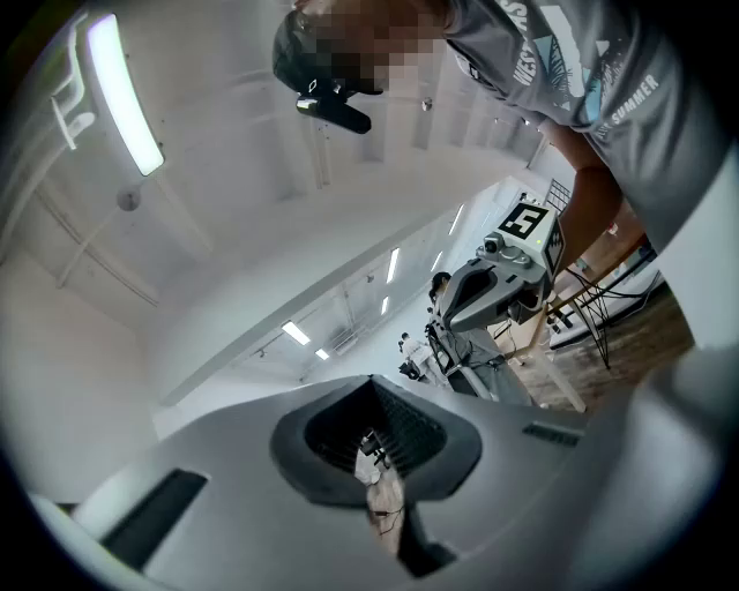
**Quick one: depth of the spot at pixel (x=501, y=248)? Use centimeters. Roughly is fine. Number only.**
21

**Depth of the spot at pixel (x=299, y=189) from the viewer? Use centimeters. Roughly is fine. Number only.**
209

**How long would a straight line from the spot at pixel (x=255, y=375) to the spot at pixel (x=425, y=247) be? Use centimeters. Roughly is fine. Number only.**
593

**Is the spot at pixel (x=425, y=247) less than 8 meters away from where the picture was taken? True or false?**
true

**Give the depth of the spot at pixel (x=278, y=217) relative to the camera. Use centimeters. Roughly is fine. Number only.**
189

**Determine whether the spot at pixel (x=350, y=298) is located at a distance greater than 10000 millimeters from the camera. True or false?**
false

